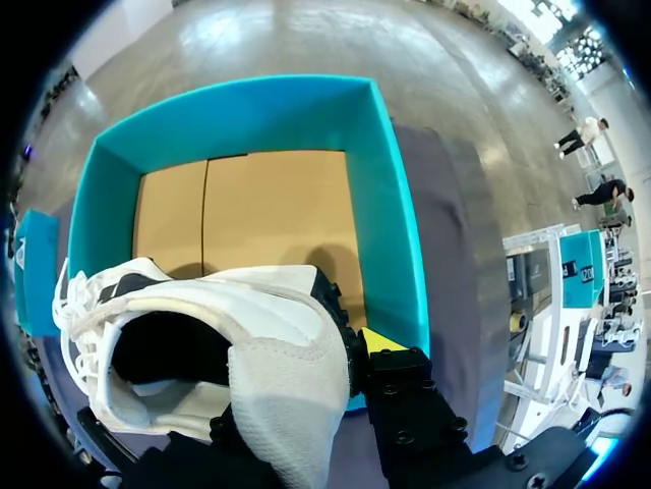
How far off is point (411, 238) from whoever took this picture? Tell me briefly.
About 15.5 centimetres from the camera.
distance from camera to point (390, 124)? Tell me briefly.
It's about 16.9 centimetres away.
Can you tell me which is farther away, the teal shoebox @ (392, 234) or point (454, 400)? Tell me briefly.
That would be point (454, 400).
Which one is deeper in the image, point (493, 210) or point (435, 328)? Tell me briefly.
Point (493, 210) is deeper.
